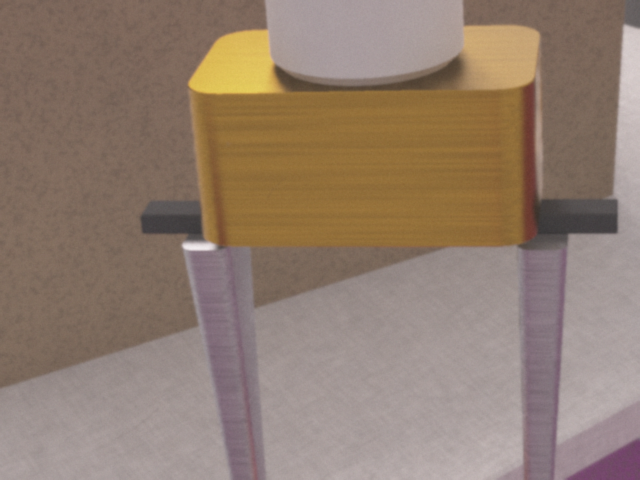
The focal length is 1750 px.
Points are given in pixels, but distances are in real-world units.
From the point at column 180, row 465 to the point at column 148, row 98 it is 0.177 m.
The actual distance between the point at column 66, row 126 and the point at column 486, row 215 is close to 0.408 m.
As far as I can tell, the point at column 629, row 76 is 1.107 m from the camera.
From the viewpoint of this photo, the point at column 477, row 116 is 0.444 m away.
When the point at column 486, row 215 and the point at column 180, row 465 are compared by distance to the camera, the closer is the point at column 486, row 215.
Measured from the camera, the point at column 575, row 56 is 0.935 m away.
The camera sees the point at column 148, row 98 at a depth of 0.836 m.
